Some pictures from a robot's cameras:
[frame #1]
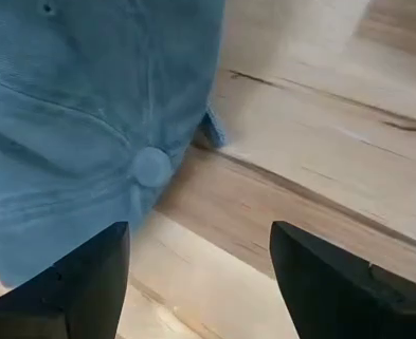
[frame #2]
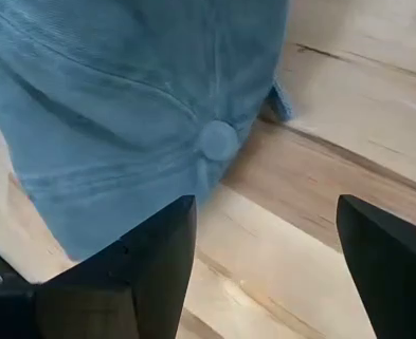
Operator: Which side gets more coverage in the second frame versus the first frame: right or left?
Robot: Left
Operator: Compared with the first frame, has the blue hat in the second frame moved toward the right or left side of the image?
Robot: Right
